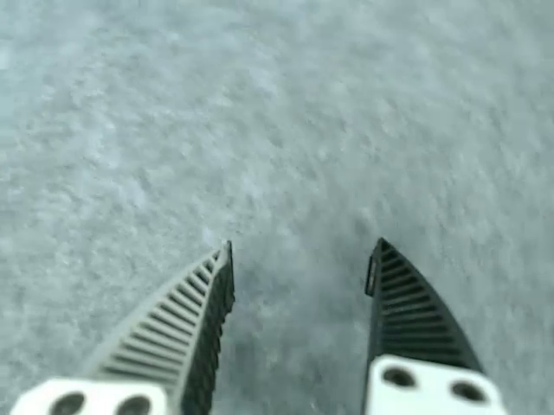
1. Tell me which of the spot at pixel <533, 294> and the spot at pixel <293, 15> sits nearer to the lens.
The nearer one is the spot at pixel <293, 15>.
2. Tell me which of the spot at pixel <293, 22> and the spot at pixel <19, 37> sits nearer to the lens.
The nearer one is the spot at pixel <19, 37>.
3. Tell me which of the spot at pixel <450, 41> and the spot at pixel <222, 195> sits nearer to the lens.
The nearer one is the spot at pixel <222, 195>.
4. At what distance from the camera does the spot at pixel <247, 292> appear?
0.153 m.
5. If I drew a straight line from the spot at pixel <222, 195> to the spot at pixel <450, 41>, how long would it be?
Approximately 0.127 m.
